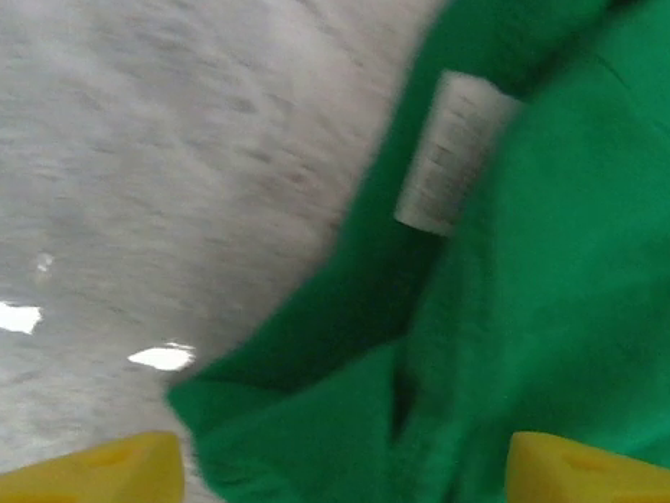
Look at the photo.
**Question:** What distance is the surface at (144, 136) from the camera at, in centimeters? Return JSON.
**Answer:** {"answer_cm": 10.4}

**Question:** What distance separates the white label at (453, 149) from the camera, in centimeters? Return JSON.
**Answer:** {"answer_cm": 10.8}

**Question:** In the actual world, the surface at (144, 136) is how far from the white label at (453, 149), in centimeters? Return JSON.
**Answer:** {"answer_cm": 5.8}

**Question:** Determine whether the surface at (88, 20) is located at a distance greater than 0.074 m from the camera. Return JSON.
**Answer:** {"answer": true}

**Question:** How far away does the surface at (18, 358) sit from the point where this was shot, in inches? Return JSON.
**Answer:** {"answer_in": 4.4}

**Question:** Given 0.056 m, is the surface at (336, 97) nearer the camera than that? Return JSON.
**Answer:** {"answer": false}

